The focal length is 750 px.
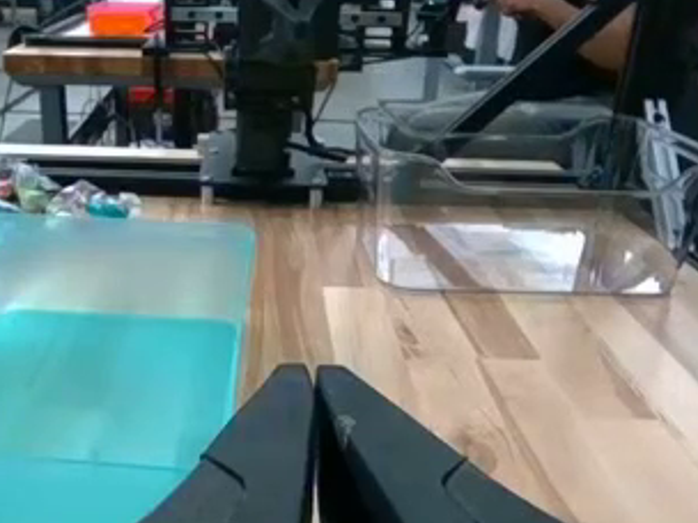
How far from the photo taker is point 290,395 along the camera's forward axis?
0.091 m

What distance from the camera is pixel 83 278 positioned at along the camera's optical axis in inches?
19.34

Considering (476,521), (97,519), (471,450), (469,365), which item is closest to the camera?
(476,521)

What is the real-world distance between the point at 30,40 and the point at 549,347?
1694 mm

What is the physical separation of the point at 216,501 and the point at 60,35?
201.0cm

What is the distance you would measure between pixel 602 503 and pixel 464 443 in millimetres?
70

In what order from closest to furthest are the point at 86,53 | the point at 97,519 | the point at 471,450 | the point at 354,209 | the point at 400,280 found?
the point at 97,519 → the point at 471,450 → the point at 400,280 → the point at 354,209 → the point at 86,53

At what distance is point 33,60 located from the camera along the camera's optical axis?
1.633m

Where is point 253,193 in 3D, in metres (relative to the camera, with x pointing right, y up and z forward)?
(-0.097, 0.068, 0.741)

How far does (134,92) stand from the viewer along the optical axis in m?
2.056

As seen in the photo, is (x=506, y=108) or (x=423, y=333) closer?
(x=423, y=333)

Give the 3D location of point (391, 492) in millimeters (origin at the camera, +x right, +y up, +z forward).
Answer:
(4, -21, 69)

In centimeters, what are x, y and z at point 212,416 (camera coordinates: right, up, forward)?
(-7.5, -8.5, 39.8)

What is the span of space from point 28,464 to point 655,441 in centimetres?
32.6

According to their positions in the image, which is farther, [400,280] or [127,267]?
[400,280]

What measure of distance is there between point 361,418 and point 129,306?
442mm

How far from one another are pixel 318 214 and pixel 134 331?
11.16 inches

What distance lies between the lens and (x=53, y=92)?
174.9 cm

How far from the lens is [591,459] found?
0.398m

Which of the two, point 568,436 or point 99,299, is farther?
point 99,299

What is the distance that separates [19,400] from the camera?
39.3 centimetres

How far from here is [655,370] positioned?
1.613 ft

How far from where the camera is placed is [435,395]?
1.445ft
